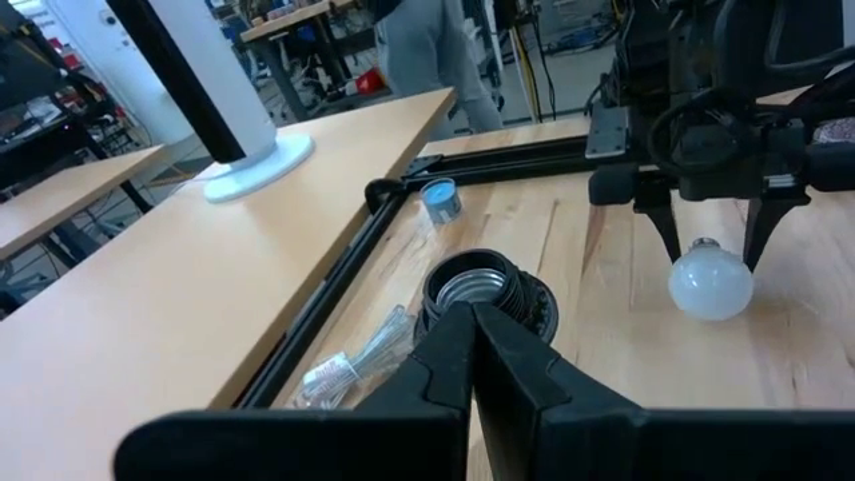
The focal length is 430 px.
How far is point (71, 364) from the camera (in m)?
0.64
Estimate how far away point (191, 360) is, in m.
0.54
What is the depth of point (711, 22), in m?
0.26
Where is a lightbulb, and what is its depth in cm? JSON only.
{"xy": [711, 282], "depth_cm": 31.7}
